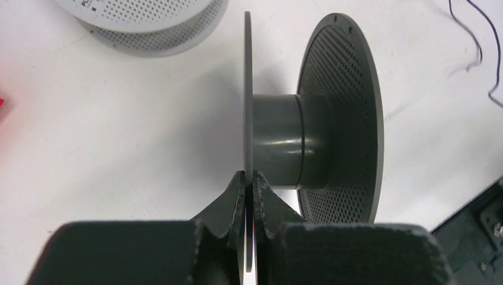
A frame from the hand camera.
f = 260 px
Measured from the camera, the white spool is 244 millimetres away.
To center on the white spool, the arm must translate left.
